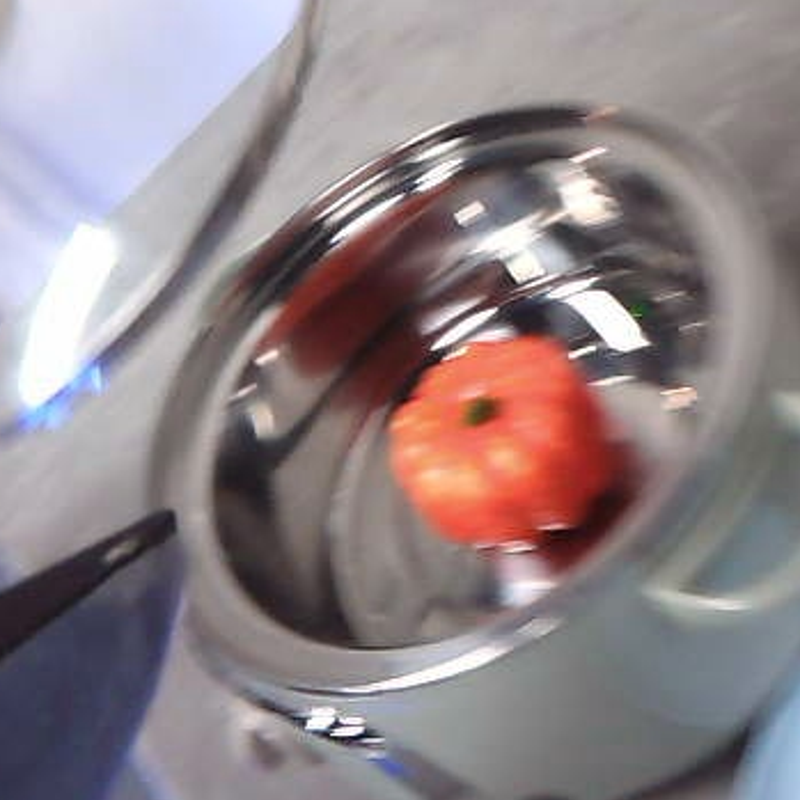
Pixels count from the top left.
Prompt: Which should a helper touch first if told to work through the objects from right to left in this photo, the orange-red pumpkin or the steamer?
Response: the steamer

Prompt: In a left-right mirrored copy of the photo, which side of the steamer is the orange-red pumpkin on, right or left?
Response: right

